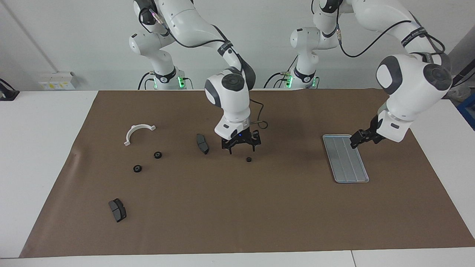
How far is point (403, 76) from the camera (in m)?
0.578
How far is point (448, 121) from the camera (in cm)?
115.0
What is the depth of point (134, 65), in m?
1.838
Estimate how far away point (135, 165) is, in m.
0.962
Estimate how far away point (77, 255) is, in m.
0.766
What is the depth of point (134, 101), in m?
1.182
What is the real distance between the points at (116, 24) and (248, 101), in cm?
136.9
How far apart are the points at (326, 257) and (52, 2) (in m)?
2.017
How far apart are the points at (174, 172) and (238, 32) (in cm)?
116.4
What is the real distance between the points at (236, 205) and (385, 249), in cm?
54.3
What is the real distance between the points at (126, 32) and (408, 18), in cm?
162.9
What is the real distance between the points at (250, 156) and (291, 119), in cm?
30.0
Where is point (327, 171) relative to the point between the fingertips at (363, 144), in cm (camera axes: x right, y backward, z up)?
-6.8, -15.0, -12.0
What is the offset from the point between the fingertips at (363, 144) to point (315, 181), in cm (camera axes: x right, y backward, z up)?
-12.7, -12.6, -15.8
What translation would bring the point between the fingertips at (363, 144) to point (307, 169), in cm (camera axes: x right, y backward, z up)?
-15.4, -15.4, -11.5
